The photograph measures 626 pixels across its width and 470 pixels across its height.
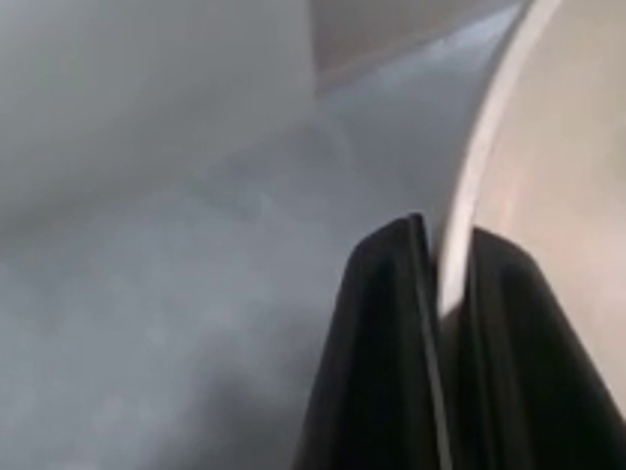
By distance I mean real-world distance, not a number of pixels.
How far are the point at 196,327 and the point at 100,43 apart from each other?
0.346 m

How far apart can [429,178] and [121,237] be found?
22.7 cm

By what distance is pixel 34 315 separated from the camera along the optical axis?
0.701 metres

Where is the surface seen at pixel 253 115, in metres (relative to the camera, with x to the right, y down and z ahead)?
(-0.033, -0.067, 0.559)

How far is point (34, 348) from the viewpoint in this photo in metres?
0.697

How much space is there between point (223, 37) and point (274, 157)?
0.937 ft

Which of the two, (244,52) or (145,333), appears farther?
(145,333)

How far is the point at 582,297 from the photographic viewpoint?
156 millimetres

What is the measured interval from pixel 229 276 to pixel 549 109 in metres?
0.578

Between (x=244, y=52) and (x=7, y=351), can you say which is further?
(x=7, y=351)

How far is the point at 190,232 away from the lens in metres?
0.711

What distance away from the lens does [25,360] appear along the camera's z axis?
27.41 inches

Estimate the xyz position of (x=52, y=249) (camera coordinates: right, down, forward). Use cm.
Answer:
(-18.6, 1.1, 71.0)

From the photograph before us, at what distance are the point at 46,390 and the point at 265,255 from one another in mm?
181

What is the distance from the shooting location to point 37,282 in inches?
27.73

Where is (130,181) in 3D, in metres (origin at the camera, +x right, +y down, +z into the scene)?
(-0.104, -0.030, 0.570)

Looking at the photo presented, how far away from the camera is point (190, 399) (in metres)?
0.693

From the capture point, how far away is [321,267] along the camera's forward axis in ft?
2.323

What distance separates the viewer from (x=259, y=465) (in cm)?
68.7

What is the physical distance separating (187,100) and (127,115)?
0.110 ft
